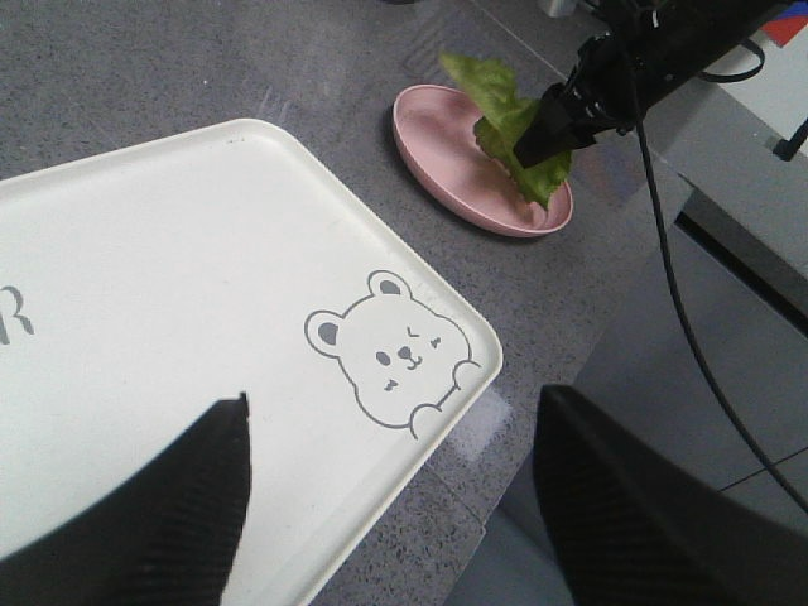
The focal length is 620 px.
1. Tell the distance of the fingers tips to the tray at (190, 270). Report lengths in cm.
28.2 cm
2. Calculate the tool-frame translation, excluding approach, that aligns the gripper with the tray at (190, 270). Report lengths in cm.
left 11.4 cm, down 6.2 cm
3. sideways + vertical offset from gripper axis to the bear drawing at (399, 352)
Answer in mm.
right 12 mm, down 124 mm
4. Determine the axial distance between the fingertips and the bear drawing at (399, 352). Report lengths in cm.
25.9 cm
